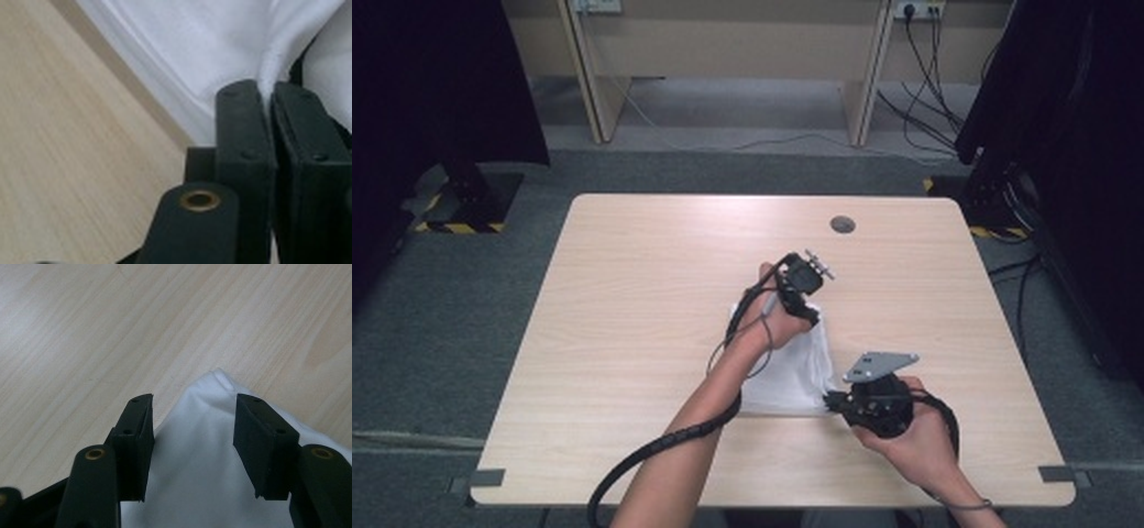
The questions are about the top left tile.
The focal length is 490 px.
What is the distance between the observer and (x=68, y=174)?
141 millimetres

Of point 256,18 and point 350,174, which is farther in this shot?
point 256,18

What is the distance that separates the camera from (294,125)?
8.3 centimetres

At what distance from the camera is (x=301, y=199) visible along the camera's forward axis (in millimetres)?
73

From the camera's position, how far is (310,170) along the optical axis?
0.236ft

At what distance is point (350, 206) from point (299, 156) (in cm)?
1.1

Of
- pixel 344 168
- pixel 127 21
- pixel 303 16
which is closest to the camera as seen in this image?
pixel 344 168

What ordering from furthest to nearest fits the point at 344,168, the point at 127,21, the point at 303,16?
the point at 127,21
the point at 303,16
the point at 344,168

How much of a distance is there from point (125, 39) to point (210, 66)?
30 mm

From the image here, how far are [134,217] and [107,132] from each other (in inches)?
1.03

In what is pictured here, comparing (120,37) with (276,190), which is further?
(120,37)

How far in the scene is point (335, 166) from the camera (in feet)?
0.235

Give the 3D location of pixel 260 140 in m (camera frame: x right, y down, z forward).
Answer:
(0.014, 0.001, 0.080)

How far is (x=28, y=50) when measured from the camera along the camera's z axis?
0.156 m

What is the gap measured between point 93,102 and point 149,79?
20 mm

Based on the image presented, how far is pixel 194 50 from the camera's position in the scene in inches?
4.82

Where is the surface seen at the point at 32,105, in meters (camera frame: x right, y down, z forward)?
(-0.042, -0.008, 0.150)

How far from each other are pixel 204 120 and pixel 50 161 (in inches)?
2.01

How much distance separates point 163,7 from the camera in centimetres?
12.9

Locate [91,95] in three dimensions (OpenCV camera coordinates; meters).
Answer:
(-0.025, -0.011, 0.149)

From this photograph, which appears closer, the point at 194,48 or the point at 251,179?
the point at 251,179

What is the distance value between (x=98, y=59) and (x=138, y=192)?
0.144 feet

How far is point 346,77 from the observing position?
0.103m
